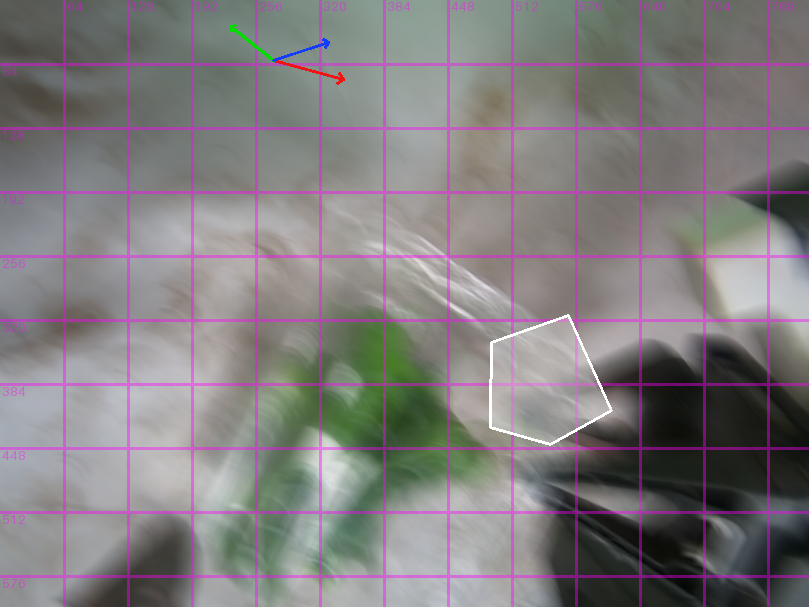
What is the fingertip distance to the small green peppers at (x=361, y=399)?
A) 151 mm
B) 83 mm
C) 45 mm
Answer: C) 45 mm
